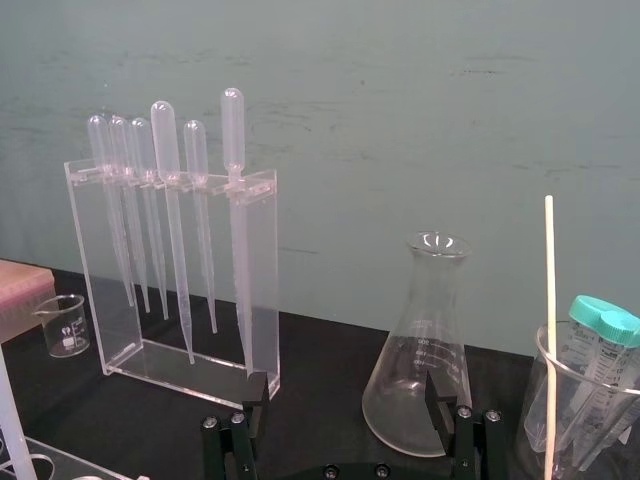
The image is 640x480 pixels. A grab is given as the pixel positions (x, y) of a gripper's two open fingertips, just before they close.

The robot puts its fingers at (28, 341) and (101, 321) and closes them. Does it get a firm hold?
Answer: Yes

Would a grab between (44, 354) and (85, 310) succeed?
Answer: Yes

